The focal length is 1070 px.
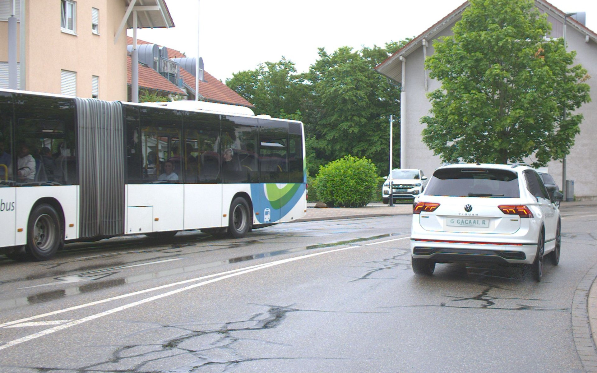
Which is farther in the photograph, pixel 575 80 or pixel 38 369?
pixel 575 80

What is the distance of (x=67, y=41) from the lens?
40.5 m

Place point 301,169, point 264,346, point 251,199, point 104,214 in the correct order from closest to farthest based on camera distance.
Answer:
point 264,346, point 104,214, point 251,199, point 301,169

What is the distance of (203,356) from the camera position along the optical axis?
8.90m

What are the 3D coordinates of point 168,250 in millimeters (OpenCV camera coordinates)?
(-2437, 1283, 20317)

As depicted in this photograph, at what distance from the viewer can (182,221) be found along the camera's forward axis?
835 inches

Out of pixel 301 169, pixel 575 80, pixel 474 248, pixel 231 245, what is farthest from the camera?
pixel 575 80

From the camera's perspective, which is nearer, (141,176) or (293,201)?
(141,176)

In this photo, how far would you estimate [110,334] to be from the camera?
975cm

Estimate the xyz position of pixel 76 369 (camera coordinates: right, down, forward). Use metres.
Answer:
(-1.70, 1.43, 8.22)

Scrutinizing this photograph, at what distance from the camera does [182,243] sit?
72.8 feet

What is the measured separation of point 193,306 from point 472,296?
4.02 metres

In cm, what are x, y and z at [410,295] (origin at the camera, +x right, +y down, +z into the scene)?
(145, 141, 1348)

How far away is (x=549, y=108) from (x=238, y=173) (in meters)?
27.5

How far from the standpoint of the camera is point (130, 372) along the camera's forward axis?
810cm

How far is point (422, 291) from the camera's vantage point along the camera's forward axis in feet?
45.6

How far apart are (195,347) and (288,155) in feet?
57.8

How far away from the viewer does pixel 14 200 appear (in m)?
16.5

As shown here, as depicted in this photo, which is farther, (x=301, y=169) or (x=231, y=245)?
(x=301, y=169)

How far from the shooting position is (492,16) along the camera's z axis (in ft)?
160

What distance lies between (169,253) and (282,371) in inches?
440

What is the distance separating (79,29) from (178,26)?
8.51 m

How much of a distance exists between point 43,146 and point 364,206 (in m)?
22.8
